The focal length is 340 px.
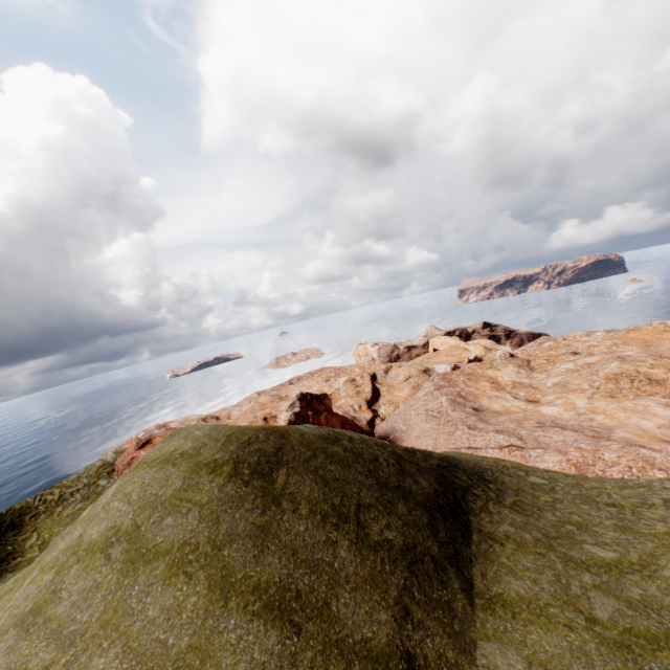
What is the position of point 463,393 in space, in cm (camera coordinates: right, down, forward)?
(1561, 707, 4078)

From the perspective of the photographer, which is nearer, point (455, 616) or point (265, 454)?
point (455, 616)

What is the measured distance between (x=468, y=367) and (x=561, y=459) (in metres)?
28.8

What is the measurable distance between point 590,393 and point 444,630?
116 ft

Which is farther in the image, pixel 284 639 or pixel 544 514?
pixel 544 514

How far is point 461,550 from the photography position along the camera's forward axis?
37.2 ft

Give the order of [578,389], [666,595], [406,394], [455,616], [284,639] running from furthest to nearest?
[406,394], [578,389], [666,595], [455,616], [284,639]

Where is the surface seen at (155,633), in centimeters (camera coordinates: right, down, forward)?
(-428, 712, 798)

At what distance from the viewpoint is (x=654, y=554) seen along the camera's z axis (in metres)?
11.8

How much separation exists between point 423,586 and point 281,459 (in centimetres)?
620

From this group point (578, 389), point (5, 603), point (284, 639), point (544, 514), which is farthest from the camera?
point (578, 389)

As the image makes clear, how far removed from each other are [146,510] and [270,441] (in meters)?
4.69

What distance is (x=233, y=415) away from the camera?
180 feet

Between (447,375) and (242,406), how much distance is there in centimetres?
3362

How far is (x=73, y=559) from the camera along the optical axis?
10.8 meters

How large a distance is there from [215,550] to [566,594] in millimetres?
10450

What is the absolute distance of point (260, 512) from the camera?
35.0 ft

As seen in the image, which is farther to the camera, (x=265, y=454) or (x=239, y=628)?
(x=265, y=454)

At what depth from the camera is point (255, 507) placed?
35.5 ft

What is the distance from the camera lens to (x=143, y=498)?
1141cm

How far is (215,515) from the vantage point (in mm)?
10375

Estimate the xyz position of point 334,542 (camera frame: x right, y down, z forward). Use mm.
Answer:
(-16, 6305, 10164)

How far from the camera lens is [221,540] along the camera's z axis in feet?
31.9
